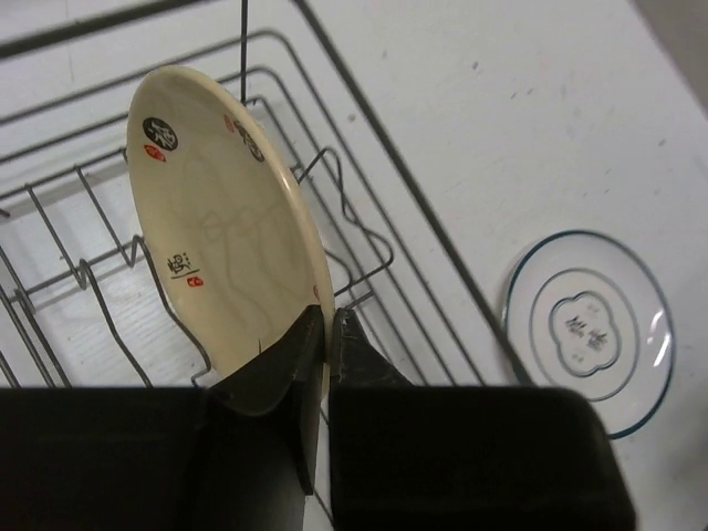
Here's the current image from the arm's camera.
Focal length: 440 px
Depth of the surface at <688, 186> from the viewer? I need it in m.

0.463 m from the camera.

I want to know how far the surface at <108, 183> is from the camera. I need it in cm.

Looks like 30.3 cm.

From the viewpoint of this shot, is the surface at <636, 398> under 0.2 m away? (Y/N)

N.

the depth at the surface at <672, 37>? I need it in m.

Roughly 0.534 m from the viewpoint.

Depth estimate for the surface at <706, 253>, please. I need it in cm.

The depth is 45.0 cm.

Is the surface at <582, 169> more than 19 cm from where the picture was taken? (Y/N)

Y.

